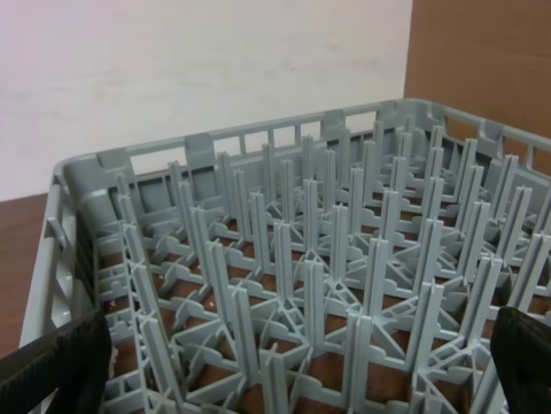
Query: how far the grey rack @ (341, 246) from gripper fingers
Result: Roughly 237mm
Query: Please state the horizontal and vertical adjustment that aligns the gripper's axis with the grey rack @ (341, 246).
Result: 32mm right, 98mm down
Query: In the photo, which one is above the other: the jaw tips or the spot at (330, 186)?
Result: The spot at (330, 186)
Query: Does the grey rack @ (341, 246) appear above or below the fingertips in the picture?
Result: Above
